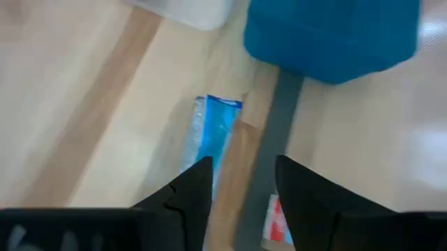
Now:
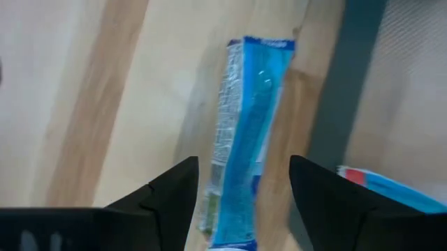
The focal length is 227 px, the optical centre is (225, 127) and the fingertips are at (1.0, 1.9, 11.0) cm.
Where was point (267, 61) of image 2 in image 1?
[222, 113]
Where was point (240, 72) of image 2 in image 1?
[202, 119]
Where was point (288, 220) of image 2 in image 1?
[232, 242]
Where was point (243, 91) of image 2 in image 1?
[203, 133]
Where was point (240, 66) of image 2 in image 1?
[203, 114]
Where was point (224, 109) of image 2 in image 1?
[188, 145]
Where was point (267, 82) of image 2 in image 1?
[221, 128]
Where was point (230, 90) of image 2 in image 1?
[194, 130]
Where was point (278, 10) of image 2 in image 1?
[232, 80]
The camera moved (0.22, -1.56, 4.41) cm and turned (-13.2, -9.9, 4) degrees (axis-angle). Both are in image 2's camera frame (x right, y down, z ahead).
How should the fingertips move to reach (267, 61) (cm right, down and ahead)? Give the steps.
In image 1: (222, 113)
Lens distortion: small
Corrected for the turn = (222, 113) rotated by (13.2, 9.9, -4) degrees = (259, 57)
Disparity in x = 259 - 267 = -8 px, too small to triangulate
Depth ~ 12.4 cm
Right of the camera = (x - centre x) * depth / focal length = (267 - 225) * 12.4 / 227 = 2.3 cm
Down from the camera = (y - centre y) * depth / focal length = (61 - 127) * 12.4 / 227 = -3.6 cm
From the fingertips = (right, down, depth) - fingertips = (2.3, -3.6, 12.4) - (1.0, 1.9, 11.0) = (1.3, -5.5, 1.4) cm
If I closed now, would that point be between the fingertips? no
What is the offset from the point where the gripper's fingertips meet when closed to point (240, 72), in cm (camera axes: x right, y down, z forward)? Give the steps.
In image 1: (202, 119)
Lens distortion: small
Corrected for the turn = (202, 119) rotated by (13.2, 9.9, -4) degrees = (239, 66)
Disparity in y = 66 - 72 = -6 px, too small to triangulate
Depth ~ 12.4 cm
Right of the camera = (x - centre x) * depth / focal length = (240 - 225) * 12.4 / 227 = 0.8 cm
Down from the camera = (y - centre y) * depth / focal length = (72 - 127) * 12.4 / 227 = -3.0 cm
From the fingertips = (right, down, depth) - fingertips = (0.8, -3.0, 12.4) - (1.0, 1.9, 11.0) = (-0.2, -4.9, 1.4) cm
If I closed now, would that point be between the fingertips? no
